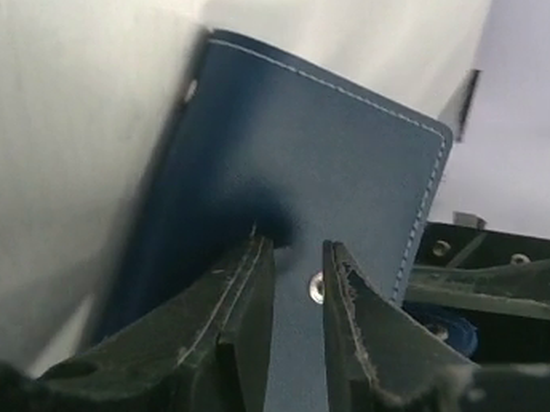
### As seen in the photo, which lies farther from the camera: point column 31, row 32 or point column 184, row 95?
Of point column 31, row 32 and point column 184, row 95, the one with the larger depth is point column 184, row 95.

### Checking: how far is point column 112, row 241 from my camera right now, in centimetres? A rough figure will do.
Relative to the camera, point column 112, row 241 sits at a depth of 14 cm.

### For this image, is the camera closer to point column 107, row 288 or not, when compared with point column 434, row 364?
No

